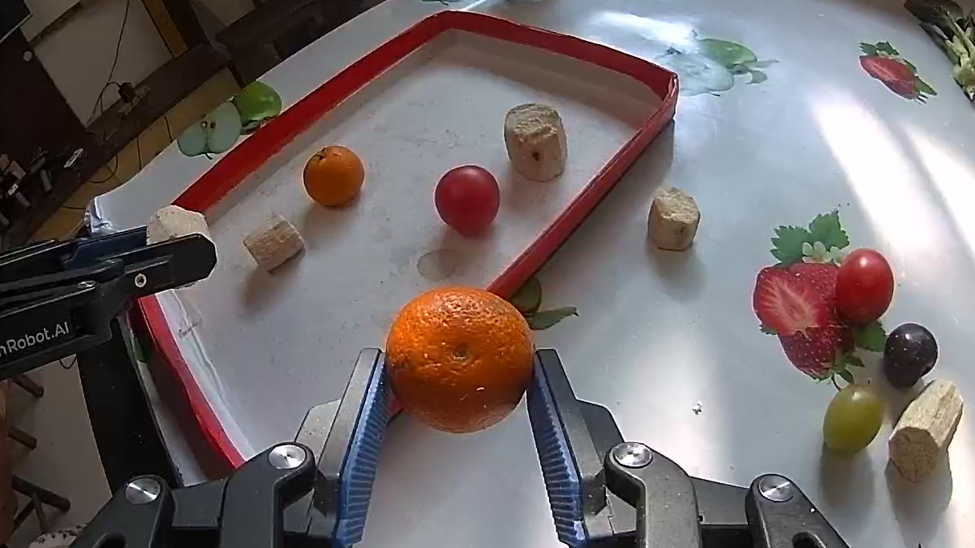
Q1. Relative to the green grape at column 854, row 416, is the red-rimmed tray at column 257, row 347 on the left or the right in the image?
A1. left

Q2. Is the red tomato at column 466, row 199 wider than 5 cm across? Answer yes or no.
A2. No.

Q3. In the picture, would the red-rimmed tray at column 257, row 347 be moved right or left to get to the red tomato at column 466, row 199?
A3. right

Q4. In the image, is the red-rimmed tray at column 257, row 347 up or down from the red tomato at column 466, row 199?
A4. down

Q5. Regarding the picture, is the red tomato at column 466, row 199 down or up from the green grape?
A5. up

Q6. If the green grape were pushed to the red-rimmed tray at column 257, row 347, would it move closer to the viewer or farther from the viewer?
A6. farther

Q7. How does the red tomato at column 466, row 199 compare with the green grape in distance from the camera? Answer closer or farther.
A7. farther

